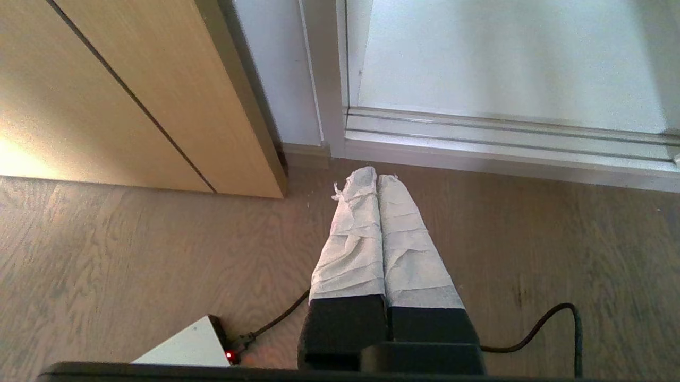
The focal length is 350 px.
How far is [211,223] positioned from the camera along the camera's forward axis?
74.0cm

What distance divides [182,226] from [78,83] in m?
0.37

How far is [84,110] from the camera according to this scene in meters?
0.48

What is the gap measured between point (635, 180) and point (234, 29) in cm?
84.8

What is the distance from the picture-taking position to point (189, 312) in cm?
66.3

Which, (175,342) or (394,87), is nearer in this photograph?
(175,342)

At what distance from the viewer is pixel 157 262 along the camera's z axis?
0.70 m

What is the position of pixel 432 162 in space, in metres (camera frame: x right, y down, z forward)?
(0.211, -0.072, 0.783)

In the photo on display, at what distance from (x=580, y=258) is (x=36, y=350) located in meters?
1.06

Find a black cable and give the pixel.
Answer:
(541, 323)

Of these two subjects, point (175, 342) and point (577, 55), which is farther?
point (577, 55)

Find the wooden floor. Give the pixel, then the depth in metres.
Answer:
[133,255], 0.711 metres

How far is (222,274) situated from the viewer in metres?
0.69

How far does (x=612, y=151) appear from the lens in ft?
2.38

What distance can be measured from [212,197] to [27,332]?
1.355 feet

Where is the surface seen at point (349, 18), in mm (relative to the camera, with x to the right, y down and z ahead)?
(20, -318, 626)

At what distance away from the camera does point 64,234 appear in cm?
73.2

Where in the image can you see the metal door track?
(504,138)

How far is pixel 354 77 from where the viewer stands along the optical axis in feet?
2.47
